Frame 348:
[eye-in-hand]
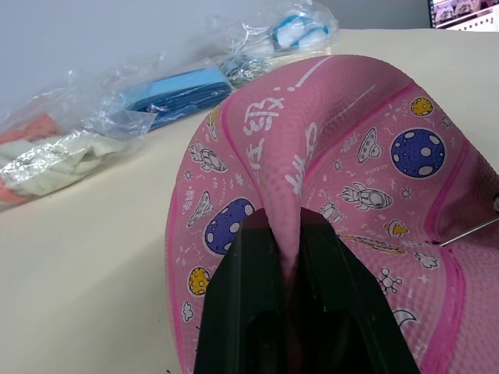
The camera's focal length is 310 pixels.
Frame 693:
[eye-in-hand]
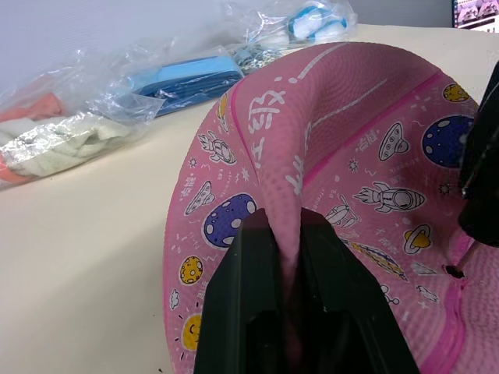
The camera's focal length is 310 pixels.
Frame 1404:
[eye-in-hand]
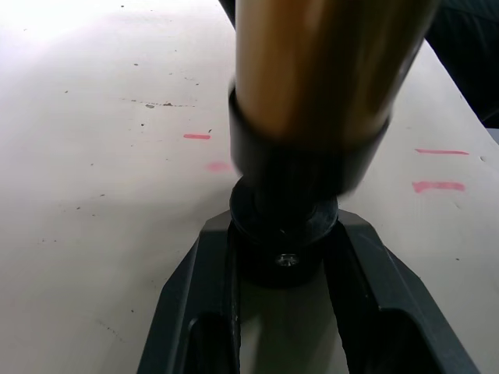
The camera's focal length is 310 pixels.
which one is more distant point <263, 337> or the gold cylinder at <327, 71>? point <263, 337>
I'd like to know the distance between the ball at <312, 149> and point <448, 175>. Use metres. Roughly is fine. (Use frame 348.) 0.09
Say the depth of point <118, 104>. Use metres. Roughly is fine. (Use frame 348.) 0.45
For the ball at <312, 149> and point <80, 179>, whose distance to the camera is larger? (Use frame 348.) point <80, 179>
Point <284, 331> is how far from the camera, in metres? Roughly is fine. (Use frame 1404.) 0.08
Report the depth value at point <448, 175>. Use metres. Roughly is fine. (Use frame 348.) 0.14
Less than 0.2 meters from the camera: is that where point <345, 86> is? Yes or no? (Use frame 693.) Yes
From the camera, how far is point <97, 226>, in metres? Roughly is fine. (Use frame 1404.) 0.10
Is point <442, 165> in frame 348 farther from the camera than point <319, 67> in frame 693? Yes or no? Yes
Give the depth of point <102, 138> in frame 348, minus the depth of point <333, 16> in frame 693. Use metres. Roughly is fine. -0.20
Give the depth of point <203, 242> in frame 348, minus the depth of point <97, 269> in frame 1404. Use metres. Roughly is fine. 0.03
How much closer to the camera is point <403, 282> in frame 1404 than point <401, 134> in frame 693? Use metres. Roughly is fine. 0.07
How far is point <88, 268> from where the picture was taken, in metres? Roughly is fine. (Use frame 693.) 0.24
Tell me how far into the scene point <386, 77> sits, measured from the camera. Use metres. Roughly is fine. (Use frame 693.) 0.13
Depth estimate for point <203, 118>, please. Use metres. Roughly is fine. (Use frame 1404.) 0.13
